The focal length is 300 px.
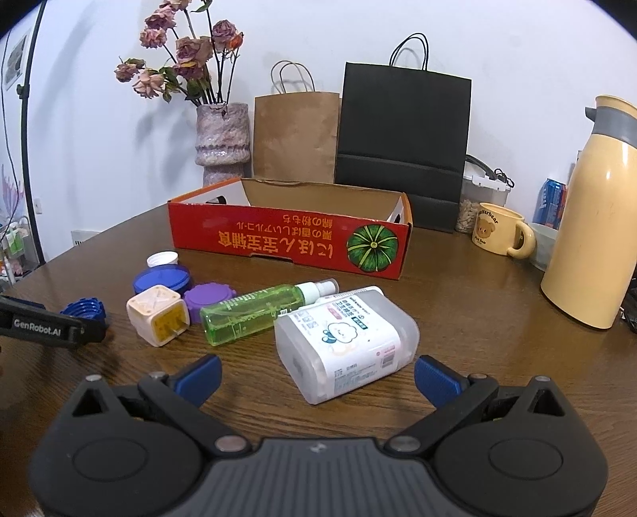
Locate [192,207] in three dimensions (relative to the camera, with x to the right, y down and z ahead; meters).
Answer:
(-0.171, -0.107, 0.361)

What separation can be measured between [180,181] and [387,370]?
821 millimetres

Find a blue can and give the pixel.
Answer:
(551, 201)

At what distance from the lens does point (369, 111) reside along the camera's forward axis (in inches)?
19.42

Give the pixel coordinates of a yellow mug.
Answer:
[499,234]

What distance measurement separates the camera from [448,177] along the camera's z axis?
51.0 centimetres

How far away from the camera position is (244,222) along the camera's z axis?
1.166ft

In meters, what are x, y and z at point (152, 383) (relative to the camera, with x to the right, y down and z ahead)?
(-0.052, 0.030, 0.077)

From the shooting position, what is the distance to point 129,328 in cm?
23.3

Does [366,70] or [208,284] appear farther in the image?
[366,70]

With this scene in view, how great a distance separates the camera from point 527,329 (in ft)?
0.876

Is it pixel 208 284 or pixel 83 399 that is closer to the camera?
pixel 83 399

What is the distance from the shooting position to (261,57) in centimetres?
56.2

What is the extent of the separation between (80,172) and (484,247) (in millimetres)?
1367

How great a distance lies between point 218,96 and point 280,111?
0.147 m

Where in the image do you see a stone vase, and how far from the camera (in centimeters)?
(223, 143), 57.3 centimeters

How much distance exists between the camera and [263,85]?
59.9 centimetres

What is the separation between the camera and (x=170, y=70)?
0.498 meters

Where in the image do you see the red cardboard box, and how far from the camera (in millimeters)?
[286,242], 357 millimeters

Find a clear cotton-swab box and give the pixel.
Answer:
(346, 342)

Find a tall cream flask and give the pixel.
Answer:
(589,238)

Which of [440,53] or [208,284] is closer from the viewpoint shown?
[208,284]

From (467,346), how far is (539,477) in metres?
0.227
